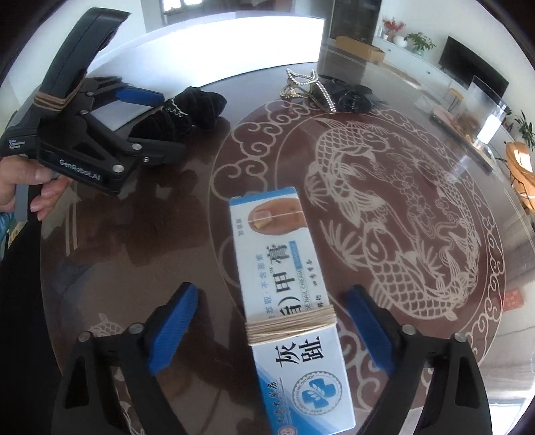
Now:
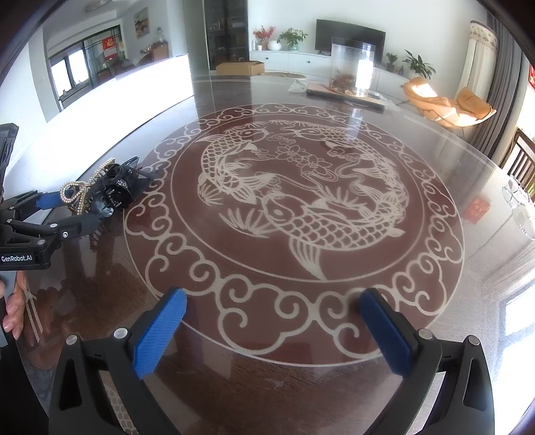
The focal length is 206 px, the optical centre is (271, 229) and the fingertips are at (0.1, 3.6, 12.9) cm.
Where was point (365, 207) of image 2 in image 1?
[442, 279]
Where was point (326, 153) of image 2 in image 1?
[434, 201]
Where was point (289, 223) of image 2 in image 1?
[379, 264]
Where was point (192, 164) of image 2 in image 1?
[306, 144]
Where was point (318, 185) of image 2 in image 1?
[417, 235]
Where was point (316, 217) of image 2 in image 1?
[402, 270]
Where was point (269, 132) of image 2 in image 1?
[390, 147]
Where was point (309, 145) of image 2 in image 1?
[422, 183]
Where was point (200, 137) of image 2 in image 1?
[320, 115]
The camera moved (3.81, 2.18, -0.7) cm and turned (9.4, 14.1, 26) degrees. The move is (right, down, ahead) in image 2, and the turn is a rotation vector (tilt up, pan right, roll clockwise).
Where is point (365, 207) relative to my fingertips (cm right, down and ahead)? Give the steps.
In image 1: (442, 279)
Lens distortion: too large to triangulate
Depth by eye ≈ 15.6 cm
Right of the camera ≈ 7.7 cm
Down from the camera ≈ -1.8 cm
Offset = (right, down, depth) - fingertips = (7.7, -1.8, 15.6) - (0.1, 3.6, 12.9) = (7.6, -5.4, 2.7) cm
Would closing now pinch that exact spot? no
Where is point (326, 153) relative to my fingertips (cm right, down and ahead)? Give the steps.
In image 1: (434, 201)
Lens distortion: too large to triangulate
Depth by eye ≈ 20.0 cm
Right of the camera ≈ 5.8 cm
Down from the camera ≈ -8.0 cm
Offset = (right, down, depth) - fingertips = (5.8, -8.0, 20.0) - (0.1, 3.6, 12.9) = (5.7, -11.6, 7.1) cm
Would closing now pinch that exact spot? no
